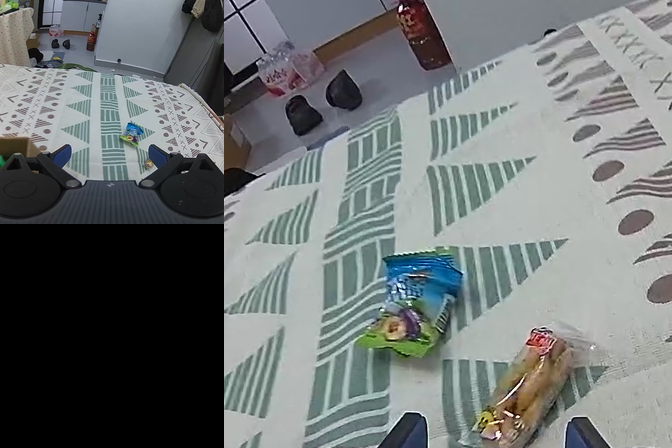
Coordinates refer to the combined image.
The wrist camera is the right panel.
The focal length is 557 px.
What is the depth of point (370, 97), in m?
1.847
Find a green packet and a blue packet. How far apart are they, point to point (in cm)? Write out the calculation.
Green packet: pixel (402, 333), depth ≈ 25.6 cm
Blue packet: pixel (421, 280), depth ≈ 26.3 cm
Difference across the image ≈ 2.6 cm
Depth difference = 26.3 − 25.6 = 0.7 cm
Distance = √(difference across the image² + depth difference²) = √(2.6² + 0.7²) = 2.7 cm
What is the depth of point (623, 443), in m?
0.192
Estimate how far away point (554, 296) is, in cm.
25.3
